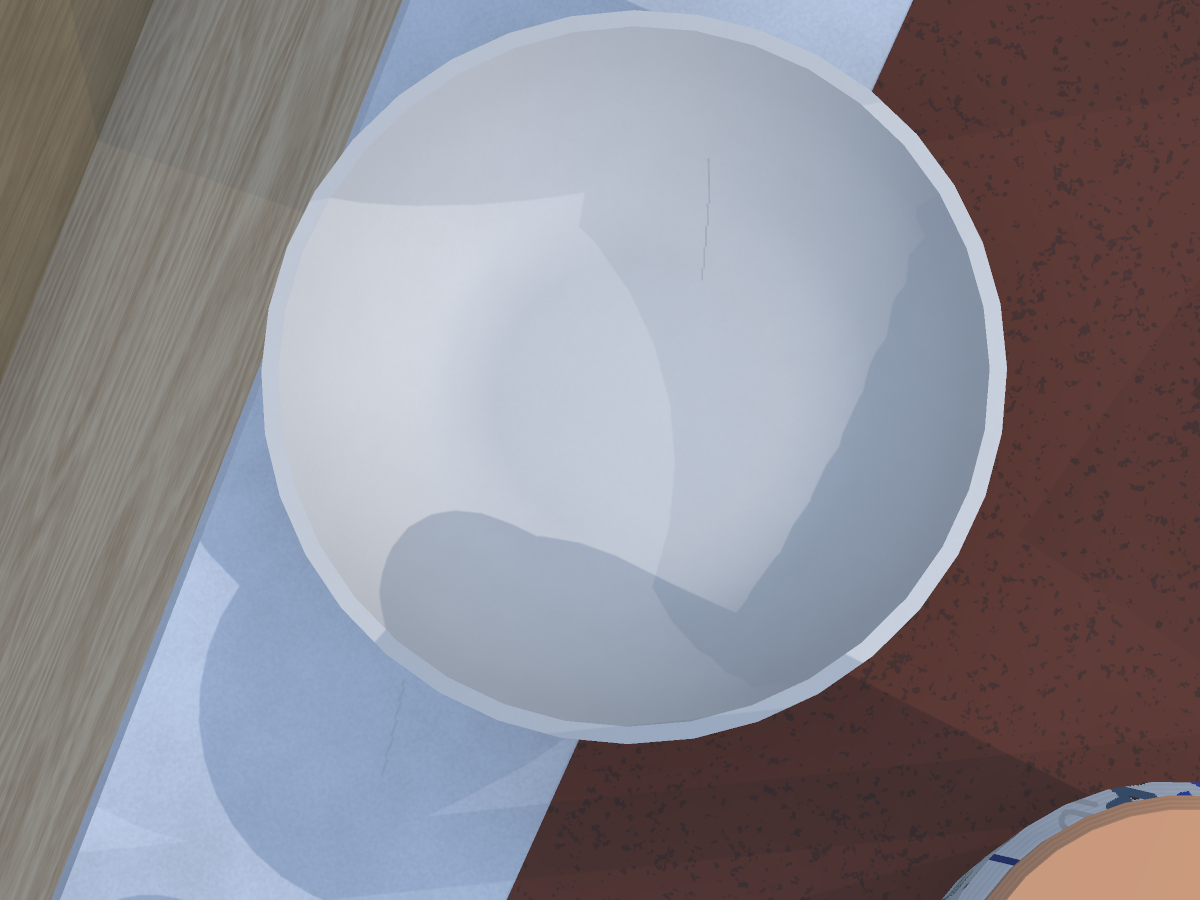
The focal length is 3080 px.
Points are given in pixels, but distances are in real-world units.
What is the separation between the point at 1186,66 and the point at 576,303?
0.402 feet

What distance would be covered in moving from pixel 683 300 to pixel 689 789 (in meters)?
0.090

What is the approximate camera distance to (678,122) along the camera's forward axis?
1.855 feet

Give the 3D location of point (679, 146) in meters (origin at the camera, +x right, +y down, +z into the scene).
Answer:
(0.015, -0.056, 0.568)

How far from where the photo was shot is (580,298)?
57.3cm

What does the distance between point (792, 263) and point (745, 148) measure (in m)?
0.023

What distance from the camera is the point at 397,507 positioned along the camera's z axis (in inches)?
22.01

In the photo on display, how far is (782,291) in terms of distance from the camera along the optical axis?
570 mm

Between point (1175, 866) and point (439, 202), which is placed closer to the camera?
point (1175, 866)

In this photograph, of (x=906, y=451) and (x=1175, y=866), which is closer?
(x=1175, y=866)

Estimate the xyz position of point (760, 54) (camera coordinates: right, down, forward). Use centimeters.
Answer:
(2.9, -7.1, 54.9)

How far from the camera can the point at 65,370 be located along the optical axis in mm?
1425

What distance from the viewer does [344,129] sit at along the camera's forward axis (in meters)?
1.434

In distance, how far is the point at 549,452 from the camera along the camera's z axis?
568 millimetres

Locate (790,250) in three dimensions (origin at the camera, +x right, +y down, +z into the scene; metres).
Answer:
(0.035, -0.037, 0.569)

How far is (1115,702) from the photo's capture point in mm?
557

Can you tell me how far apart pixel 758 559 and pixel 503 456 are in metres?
0.051

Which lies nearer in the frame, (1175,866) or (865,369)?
(1175,866)

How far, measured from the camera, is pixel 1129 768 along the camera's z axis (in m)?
0.555

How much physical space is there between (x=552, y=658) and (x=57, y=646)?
88.8 cm

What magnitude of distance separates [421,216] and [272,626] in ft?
0.265
